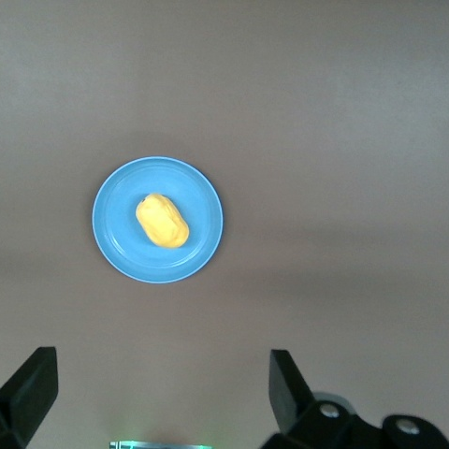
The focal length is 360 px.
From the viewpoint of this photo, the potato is 52.3 cm away.
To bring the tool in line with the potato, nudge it left.
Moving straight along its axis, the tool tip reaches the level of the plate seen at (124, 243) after 41.4 cm.
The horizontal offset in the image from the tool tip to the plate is 8.9 cm to the left.
